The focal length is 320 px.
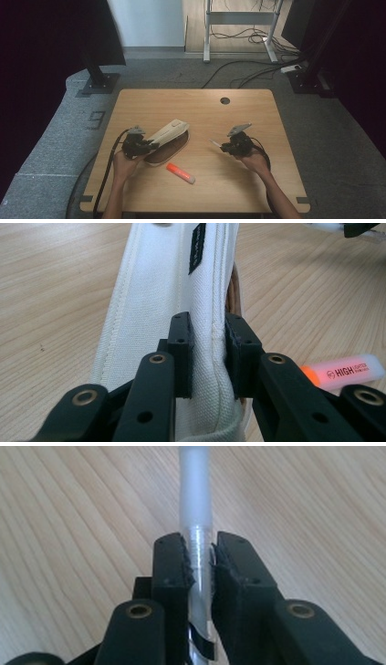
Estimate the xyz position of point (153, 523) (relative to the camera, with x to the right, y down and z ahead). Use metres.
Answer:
(-0.020, -0.016, 0.157)

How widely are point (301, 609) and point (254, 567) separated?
0.01 m

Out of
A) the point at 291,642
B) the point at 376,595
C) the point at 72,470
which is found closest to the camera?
the point at 291,642

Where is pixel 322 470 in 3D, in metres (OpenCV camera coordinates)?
(0.066, -0.044, 0.167)

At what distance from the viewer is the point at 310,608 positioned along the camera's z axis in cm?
7.2

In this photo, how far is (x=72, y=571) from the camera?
0.15 m

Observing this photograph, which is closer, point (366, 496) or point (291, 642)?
point (291, 642)

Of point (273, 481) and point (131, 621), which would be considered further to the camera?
point (273, 481)

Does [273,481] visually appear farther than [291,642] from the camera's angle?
Yes

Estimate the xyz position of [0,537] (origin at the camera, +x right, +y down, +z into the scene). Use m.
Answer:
(-0.098, -0.009, 0.155)

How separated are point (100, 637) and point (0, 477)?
10.7 centimetres

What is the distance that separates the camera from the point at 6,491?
16.5cm

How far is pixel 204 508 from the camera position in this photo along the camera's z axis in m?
0.09

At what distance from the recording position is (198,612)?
83mm

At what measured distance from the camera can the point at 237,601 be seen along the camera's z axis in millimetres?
75

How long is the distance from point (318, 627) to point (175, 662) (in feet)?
0.11

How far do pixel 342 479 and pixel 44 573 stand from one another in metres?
0.15

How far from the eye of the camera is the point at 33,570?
0.15m

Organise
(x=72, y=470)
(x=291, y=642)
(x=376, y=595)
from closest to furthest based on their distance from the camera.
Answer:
(x=291, y=642), (x=376, y=595), (x=72, y=470)

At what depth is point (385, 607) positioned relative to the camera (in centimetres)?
14.3

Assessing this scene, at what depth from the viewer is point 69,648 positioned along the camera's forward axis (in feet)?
0.45

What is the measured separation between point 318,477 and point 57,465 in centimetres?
13.9

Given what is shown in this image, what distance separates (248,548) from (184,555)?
0.02 metres
